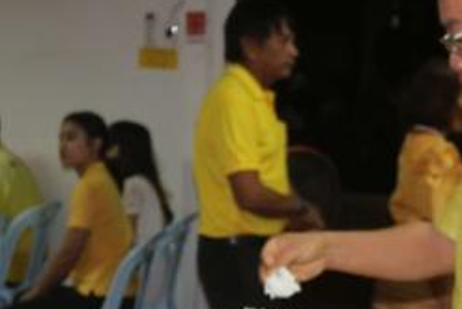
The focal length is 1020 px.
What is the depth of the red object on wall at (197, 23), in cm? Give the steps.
Edges: (196, 10), (196, 41)
Real size ~ 12.9 cm
Apparent size = 41 - 10 = 31 px
Depth = focal length * real size / apparent size = 1020 * 12.9 / 31 = 424.5 cm
